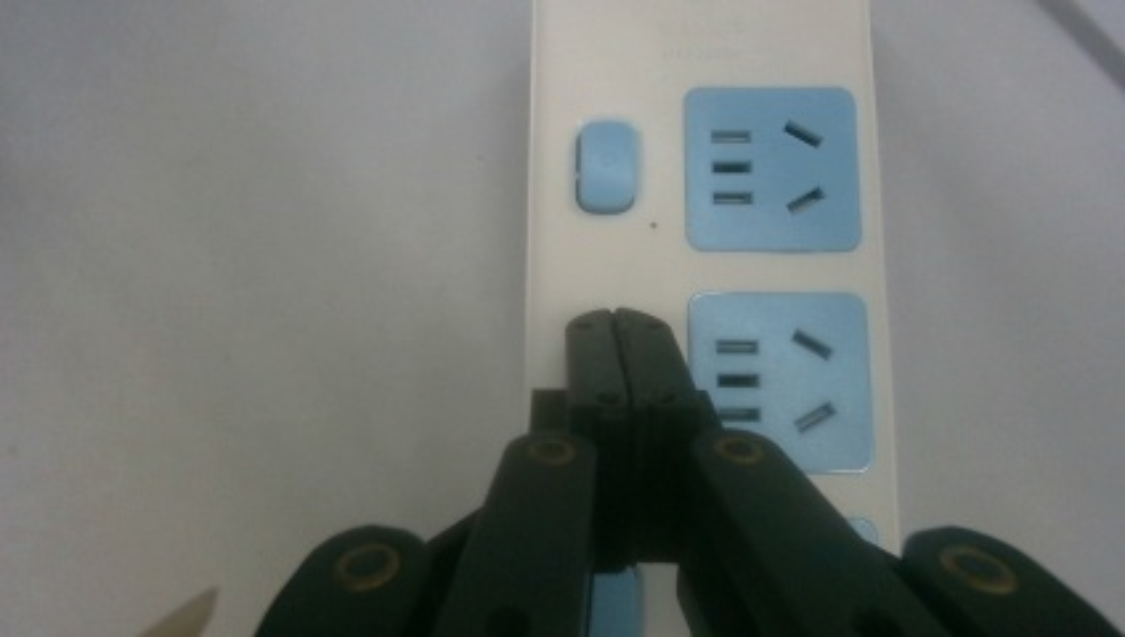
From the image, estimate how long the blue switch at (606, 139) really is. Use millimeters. 19 millimeters
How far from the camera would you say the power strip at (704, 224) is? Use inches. 4.5 inches
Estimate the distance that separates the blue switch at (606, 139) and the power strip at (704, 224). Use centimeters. 2.6 centimeters
